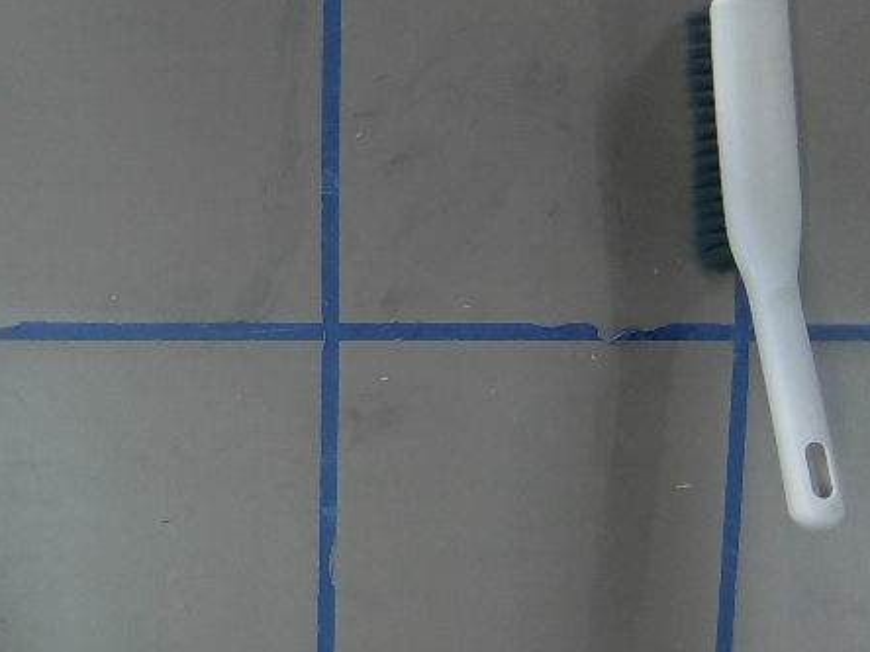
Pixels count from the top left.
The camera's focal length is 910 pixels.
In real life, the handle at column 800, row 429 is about 12 centimeters long.
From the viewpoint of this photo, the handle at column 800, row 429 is 45 centimeters away.
